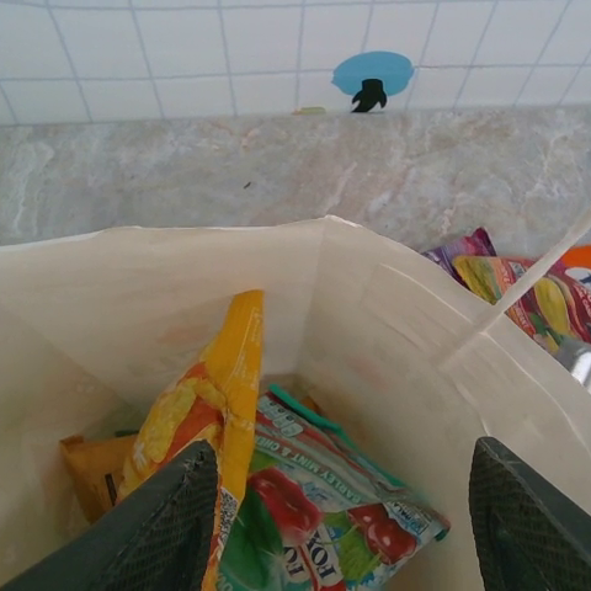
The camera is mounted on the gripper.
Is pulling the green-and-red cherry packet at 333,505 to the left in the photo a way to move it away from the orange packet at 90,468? no
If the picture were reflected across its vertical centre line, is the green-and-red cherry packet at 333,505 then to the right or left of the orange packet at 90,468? left
